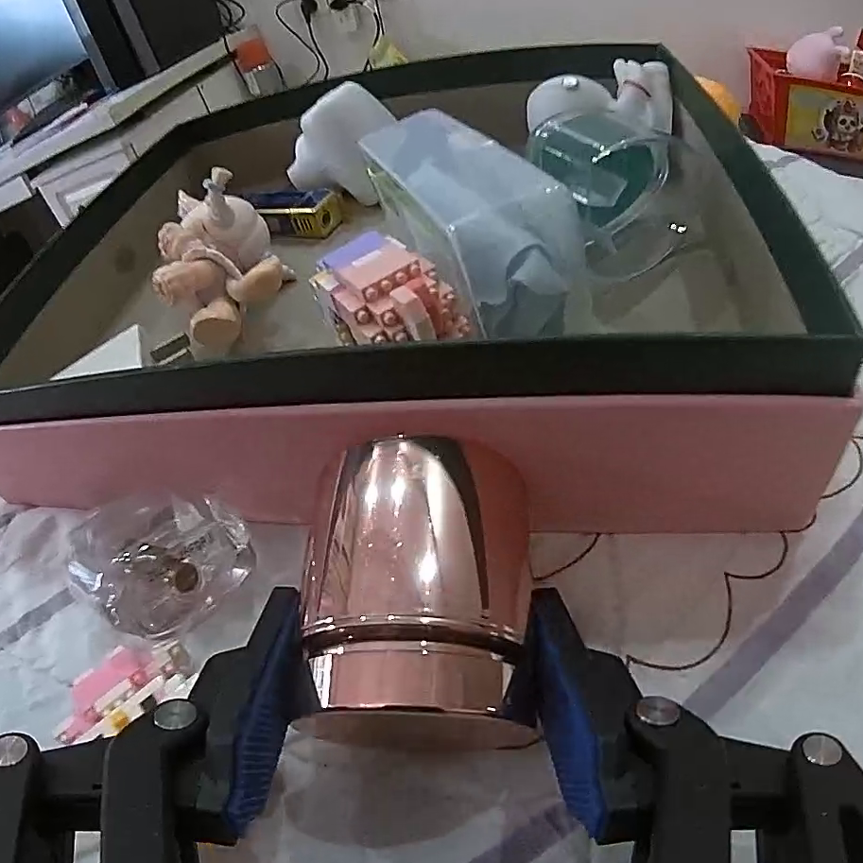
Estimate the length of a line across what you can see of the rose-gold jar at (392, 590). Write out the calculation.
Physical span ≈ 4.0 cm
Edge pixels: (303, 588), (529, 595)
Span in the image = √((529 - 303)² + (595 - 588)²) = 226 px
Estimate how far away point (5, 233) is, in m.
1.42
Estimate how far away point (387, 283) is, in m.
0.12
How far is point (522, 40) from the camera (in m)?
0.98
